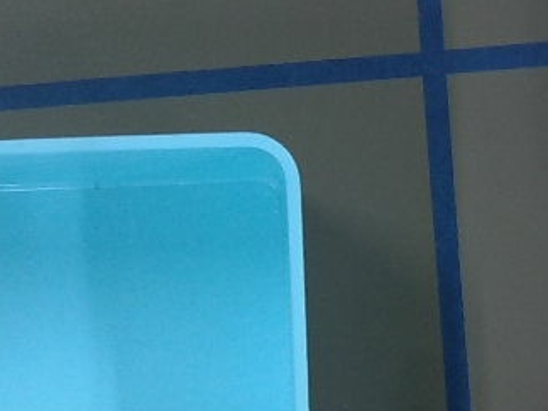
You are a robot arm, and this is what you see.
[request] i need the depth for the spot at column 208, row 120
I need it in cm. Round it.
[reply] 33 centimetres, roughly.
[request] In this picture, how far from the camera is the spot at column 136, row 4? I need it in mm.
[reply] I'd say 336 millimetres.
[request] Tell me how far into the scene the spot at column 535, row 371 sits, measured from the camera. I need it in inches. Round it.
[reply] It's 13 inches away.
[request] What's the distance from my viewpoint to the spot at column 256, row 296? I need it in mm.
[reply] The spot at column 256, row 296 sits about 328 millimetres away.
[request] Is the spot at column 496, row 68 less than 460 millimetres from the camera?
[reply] Yep
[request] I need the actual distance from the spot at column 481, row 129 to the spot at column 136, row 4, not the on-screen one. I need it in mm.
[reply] About 153 millimetres, straight-line.
